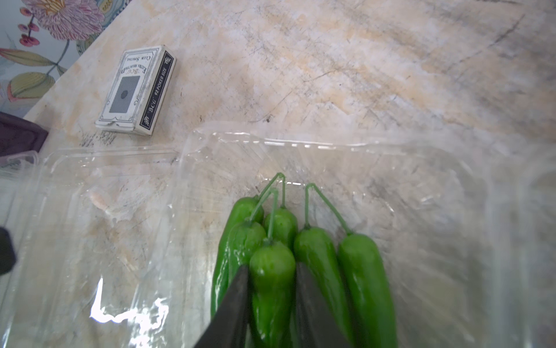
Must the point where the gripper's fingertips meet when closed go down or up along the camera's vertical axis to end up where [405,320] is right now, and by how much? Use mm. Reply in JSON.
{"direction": "down", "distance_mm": 24}

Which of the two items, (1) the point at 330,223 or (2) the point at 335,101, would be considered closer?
(1) the point at 330,223

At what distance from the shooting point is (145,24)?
0.265 m

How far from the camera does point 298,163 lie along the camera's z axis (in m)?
0.143

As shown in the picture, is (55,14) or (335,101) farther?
(55,14)

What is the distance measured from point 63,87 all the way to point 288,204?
0.393 m

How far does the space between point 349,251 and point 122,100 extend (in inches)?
9.67

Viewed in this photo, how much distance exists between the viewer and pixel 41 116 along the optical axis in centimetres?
29.7

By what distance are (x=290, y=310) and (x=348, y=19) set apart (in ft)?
0.639

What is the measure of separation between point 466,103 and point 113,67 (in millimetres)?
377

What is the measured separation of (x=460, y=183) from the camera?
109 mm

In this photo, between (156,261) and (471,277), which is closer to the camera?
(471,277)

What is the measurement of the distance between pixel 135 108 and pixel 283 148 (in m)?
0.155

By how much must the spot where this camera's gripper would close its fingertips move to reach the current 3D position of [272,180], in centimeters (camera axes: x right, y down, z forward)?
(0.0, -4.1, 4.8)

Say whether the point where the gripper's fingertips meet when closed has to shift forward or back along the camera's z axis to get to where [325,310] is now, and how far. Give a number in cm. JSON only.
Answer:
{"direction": "back", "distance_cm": 2.9}

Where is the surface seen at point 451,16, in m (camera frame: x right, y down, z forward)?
(0.125, -0.096, 0.133)

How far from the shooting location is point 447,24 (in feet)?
0.436

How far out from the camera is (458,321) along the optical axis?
9.5cm

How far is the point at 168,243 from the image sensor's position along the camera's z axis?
0.532 ft

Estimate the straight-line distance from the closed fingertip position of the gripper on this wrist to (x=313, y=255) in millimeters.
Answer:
23

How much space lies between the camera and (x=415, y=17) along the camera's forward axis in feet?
0.465

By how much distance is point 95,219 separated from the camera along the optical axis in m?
0.199

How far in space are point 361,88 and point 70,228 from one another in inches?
12.25

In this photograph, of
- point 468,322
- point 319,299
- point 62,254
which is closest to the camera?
point 319,299

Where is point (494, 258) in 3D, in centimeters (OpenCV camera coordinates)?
(11.1, 4.3, 9.7)

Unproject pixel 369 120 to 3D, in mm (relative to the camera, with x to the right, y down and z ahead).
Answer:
(68, -30, 134)

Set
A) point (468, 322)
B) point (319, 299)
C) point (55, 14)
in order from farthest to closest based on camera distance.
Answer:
point (55, 14) > point (468, 322) > point (319, 299)
